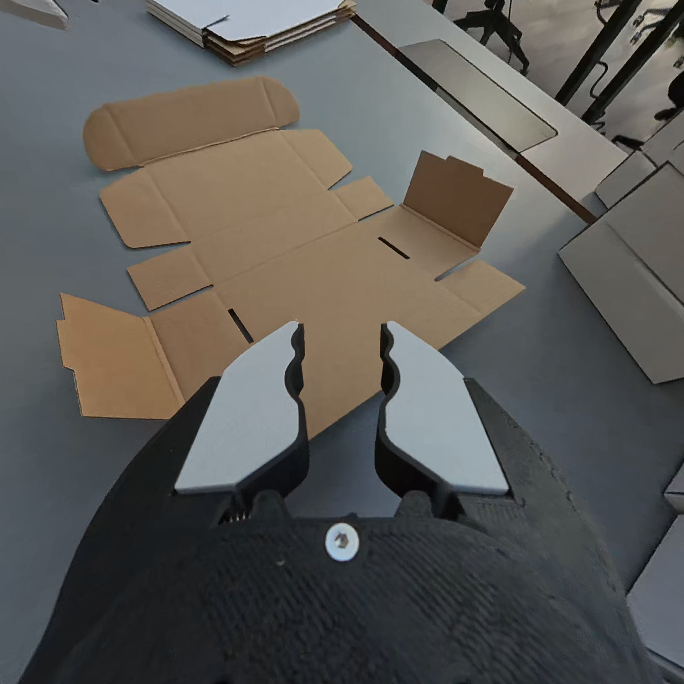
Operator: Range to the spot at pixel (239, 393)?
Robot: around 8.6 cm
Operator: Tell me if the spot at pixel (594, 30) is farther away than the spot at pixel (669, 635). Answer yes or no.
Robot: yes
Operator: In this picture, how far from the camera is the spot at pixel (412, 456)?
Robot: around 6.8 cm
